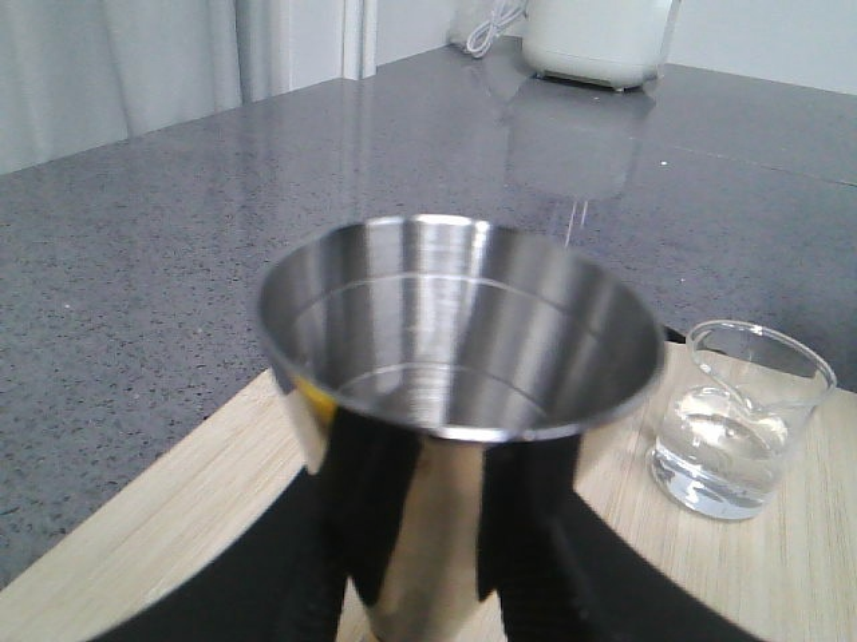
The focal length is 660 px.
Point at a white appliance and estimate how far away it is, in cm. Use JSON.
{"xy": [611, 43], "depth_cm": 92.4}
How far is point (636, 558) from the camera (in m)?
0.078
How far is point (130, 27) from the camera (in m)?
0.571
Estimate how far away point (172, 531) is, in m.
0.221
